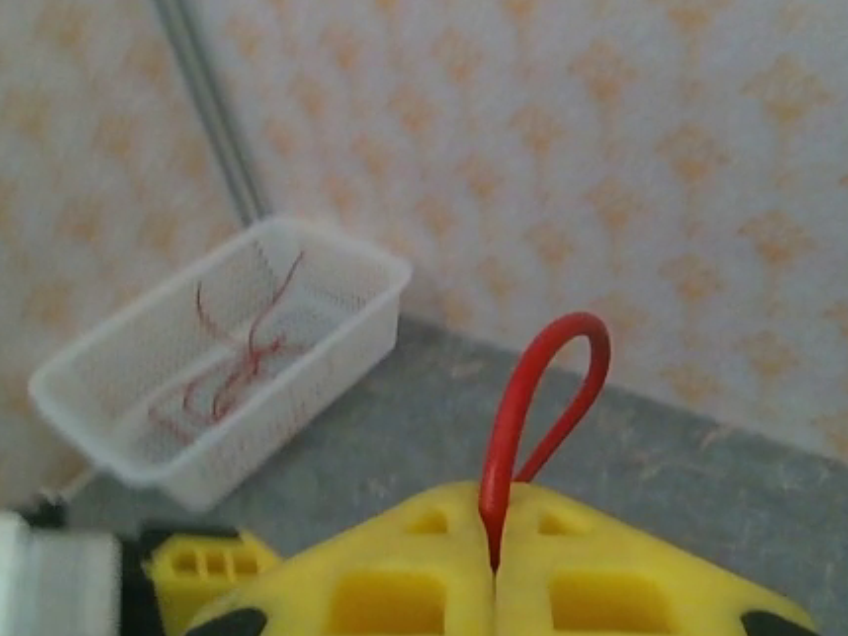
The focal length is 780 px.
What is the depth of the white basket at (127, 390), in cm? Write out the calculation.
Actual span: about 34.9 cm
Edges: (96, 462), (358, 243)
Span in pixels = sqrt((358 - 96)^2 + (462 - 243)^2) = 341 px
Distance from the camera = focal length * actual span / span in pixels = 780 * 34.9 / 341 = 79.8 cm
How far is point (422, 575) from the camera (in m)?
0.071
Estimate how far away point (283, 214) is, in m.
0.982
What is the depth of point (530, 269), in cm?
78.1
